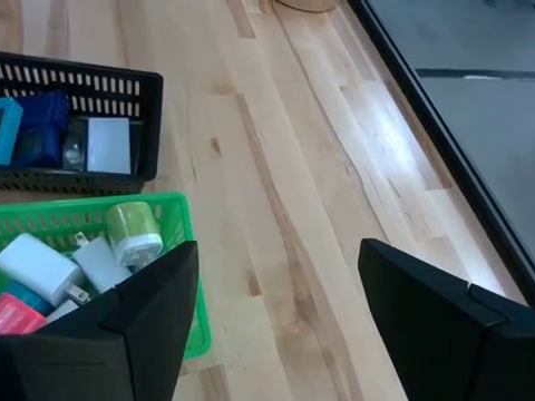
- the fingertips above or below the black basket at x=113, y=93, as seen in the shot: below
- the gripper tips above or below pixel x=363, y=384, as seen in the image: above
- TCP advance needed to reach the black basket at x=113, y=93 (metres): 0.25
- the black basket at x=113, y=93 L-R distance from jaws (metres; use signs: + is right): -0.14
